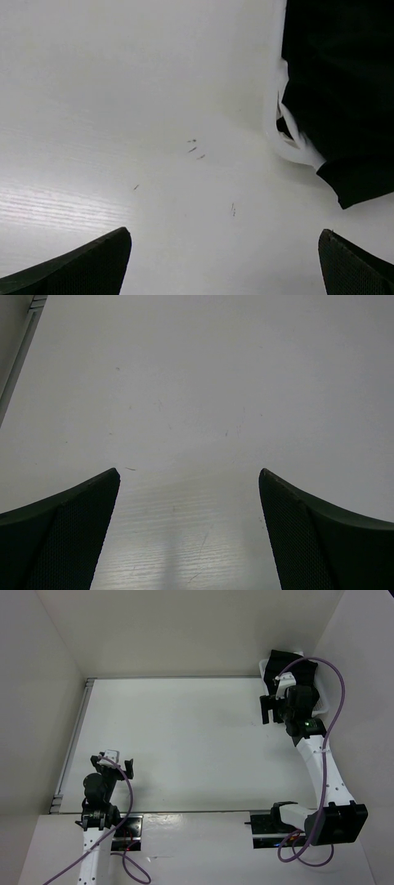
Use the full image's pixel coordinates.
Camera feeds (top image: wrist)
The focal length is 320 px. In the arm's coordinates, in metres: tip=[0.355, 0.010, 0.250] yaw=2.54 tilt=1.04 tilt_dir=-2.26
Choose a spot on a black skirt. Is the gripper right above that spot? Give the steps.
Black skirt: at (384, 82)
Spot straight below the gripper: (202, 241)
Gap right in the image: about 0.153 m
Gap up in the image: about 0.139 m
Image right, in the arm's axes = (cos(yaw), sin(yaw)) = (cos(2.54), sin(2.54)) = (-0.824, 0.566)
Image up, in the arm's axes = (-sin(yaw), cos(yaw)) = (-0.566, -0.824)
Move = gap right * image right + gap up * image up = 0.153 * (-0.824, 0.566) + 0.139 * (-0.566, -0.824) = (-0.205, -0.028) m
New position = tip + move = (0.355, 0.010) + (-0.205, -0.028) = (0.150, -0.018) m
Length of the move = sqrt((-0.205)^2 + (-0.028)^2) = 0.207 m
Lined up (within 0.02 m)? 0.207 >= 0.02, so no
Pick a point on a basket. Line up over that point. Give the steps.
Basket: at (294, 147)
Spot straight below the gripper: (202, 241)
Gap right in the image: about 0.081 m
Gap up in the image: about 0.087 m
Image right, in the arm's axes = (cos(yaw), sin(yaw)) = (cos(2.54), sin(2.54)) = (-0.824, 0.566)
Image up, in the arm's axes = (-sin(yaw), cos(yaw)) = (-0.566, -0.824)
Move = gap right * image right + gap up * image up = 0.081 * (-0.824, 0.566) + 0.087 * (-0.566, -0.824) = (-0.116, -0.026) m
New position = tip + move = (0.355, 0.010) + (-0.116, -0.026) = (0.239, -0.016) m
Length of the move = sqrt((-0.116)^2 + (-0.026)^2) = 0.119 m
Lined up to begin with (within 0.02 m)? 0.119 >= 0.02, so no
